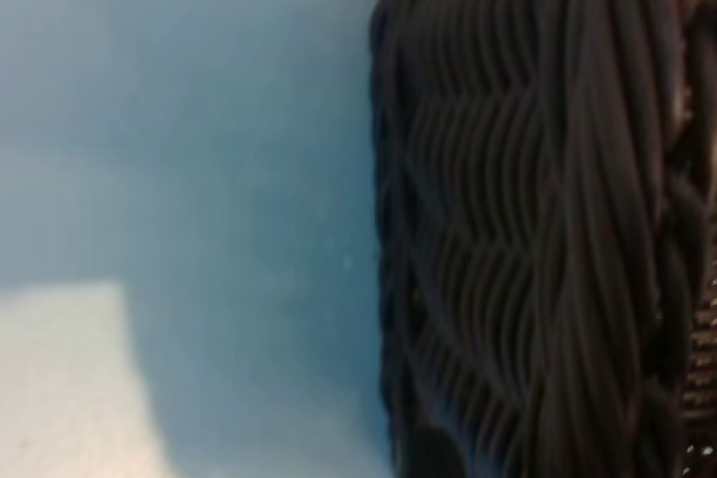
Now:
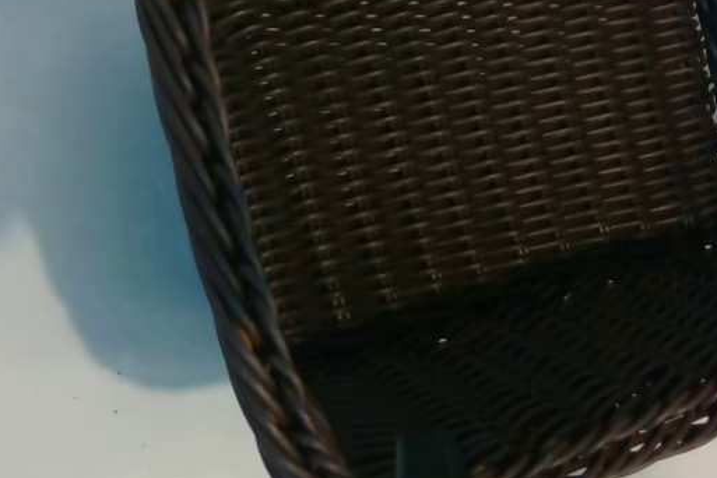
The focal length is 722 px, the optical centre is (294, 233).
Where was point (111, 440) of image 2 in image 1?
out of view
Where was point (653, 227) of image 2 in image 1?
out of view
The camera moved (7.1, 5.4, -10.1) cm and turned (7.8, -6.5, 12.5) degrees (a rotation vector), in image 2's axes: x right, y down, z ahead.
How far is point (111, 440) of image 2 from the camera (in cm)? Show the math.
In image 1: out of view, so can't triangulate
Depth ≈ 29.1 cm
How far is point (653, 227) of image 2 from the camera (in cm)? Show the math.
In image 1: out of view, so can't triangulate
Depth ≈ 34.7 cm
